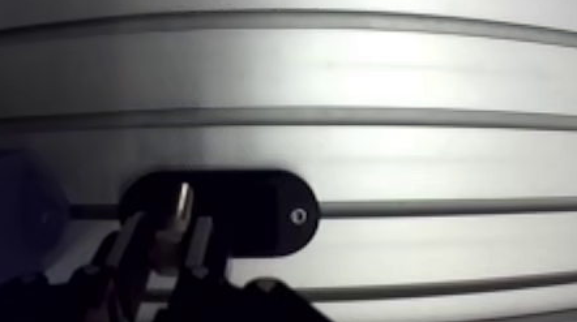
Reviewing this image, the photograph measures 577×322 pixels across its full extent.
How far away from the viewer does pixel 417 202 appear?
0.274m

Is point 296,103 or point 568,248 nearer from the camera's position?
point 296,103

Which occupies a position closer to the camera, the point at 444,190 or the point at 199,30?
the point at 199,30

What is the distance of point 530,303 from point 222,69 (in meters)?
0.236

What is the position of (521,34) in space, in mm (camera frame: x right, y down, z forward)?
(134, -74, 260)

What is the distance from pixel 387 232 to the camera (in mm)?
269

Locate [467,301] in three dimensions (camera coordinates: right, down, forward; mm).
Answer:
(110, 84, 282)

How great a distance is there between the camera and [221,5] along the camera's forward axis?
24.2 cm

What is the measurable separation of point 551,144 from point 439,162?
74mm

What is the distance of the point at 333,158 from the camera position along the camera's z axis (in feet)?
0.852

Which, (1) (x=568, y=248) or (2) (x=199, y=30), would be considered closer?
(2) (x=199, y=30)

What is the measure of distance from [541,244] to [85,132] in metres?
0.273

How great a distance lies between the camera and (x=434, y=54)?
0.253 metres

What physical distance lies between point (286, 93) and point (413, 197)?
0.088m

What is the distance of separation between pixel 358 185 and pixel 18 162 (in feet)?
0.592

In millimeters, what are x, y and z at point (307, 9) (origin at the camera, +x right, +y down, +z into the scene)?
(10, -77, 247)

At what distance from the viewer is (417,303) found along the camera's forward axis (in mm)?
279

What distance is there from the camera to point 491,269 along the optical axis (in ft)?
0.910

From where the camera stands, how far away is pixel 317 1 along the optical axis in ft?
0.803

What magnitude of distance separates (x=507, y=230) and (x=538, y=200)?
1.17 inches

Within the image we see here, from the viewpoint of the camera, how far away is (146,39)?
243 millimetres
